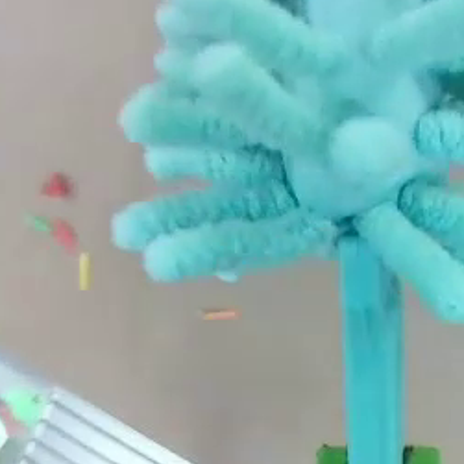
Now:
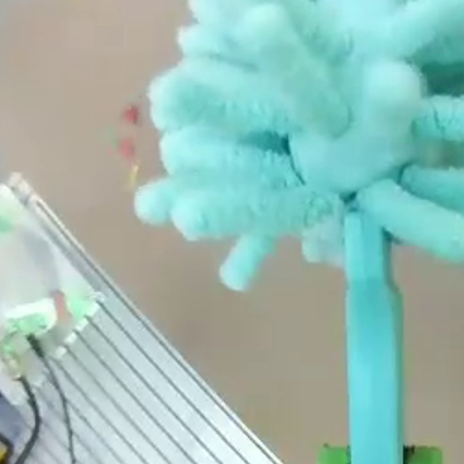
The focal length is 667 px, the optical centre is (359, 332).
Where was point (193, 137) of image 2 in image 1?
moved
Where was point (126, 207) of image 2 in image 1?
[84, 312]
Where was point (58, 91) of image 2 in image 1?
out of view
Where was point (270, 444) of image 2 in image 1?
out of view
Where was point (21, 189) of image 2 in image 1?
out of view
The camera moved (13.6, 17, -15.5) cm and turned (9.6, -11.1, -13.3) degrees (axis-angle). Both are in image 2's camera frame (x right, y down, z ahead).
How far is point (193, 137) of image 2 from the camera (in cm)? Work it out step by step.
Same point in image 1: it moved, so can't triangulate
Depth by eye ≈ 11.5 cm
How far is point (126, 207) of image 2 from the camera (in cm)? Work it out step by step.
Same point in image 1: (84, 312)
Lens distortion: too large to triangulate
Depth by eye ≈ 70.3 cm
